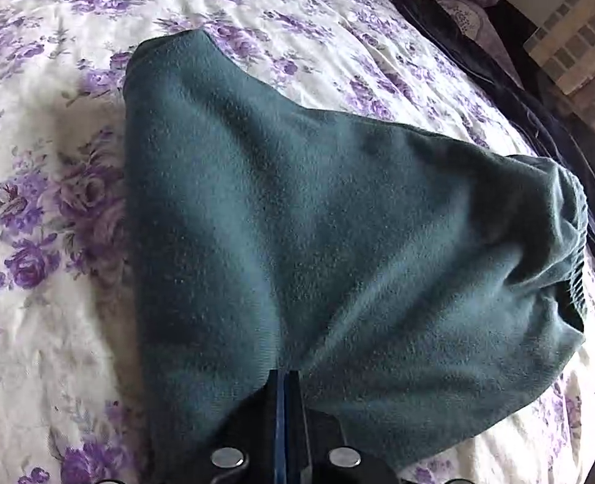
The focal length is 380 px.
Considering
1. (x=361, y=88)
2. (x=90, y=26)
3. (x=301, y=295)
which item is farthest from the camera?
(x=361, y=88)

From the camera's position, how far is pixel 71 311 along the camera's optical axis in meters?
0.102

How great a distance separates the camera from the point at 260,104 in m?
0.148

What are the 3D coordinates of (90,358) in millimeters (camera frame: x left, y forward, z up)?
(62, 97, -34)

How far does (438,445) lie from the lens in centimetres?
12.1

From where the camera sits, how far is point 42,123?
0.132 meters

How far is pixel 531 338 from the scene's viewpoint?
0.156 meters

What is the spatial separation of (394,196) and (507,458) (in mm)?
134

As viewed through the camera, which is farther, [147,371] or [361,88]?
[361,88]

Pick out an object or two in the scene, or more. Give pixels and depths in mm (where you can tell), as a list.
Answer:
- long dark garment (554,134)
- teal pants (310,232): 140 mm

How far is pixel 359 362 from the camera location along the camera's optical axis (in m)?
0.127

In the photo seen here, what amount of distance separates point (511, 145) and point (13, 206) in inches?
18.62

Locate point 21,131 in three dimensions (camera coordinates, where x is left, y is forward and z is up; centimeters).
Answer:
(11.6, 12.5, 5.2)

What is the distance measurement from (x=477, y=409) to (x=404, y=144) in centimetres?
12.8

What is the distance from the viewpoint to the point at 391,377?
12.7 cm

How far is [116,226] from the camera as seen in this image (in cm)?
12.5

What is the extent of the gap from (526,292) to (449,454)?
0.094 meters

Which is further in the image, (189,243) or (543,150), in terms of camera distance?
(543,150)
